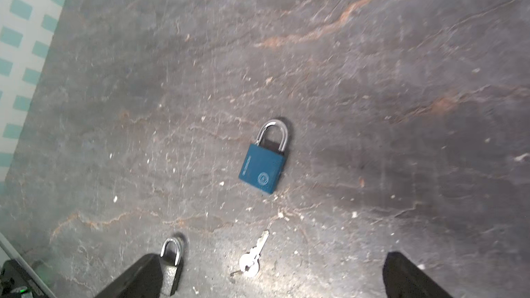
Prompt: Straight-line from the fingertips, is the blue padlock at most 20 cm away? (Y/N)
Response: Y

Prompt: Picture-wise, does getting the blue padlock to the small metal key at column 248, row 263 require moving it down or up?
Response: down

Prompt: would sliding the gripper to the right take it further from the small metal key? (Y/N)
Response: Y

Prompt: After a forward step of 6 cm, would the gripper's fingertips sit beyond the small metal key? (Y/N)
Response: N

